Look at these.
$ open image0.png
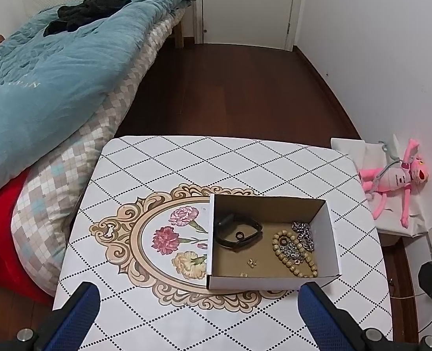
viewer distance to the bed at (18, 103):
0.351m
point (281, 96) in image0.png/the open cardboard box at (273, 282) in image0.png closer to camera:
the open cardboard box at (273, 282) in image0.png
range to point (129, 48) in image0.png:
0.658m
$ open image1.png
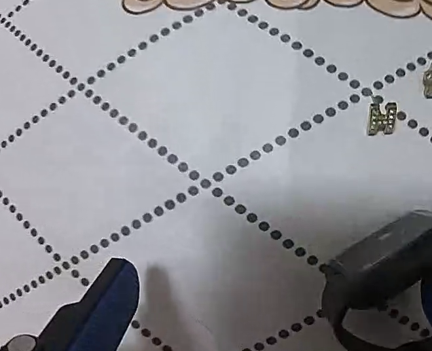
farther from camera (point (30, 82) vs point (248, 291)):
point (30, 82)
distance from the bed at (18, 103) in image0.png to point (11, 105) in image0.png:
0.016m
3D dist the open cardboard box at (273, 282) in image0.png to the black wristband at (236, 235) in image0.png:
0.106m
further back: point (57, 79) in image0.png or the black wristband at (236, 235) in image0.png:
point (57, 79) in image0.png
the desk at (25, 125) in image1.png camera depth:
0.152m
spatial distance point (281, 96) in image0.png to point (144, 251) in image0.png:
1.423m
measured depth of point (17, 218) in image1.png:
0.150m
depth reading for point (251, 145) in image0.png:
0.507m
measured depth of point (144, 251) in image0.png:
0.347m
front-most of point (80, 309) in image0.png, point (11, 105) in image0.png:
point (80, 309) in image0.png
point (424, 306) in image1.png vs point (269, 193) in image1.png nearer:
point (424, 306) in image1.png
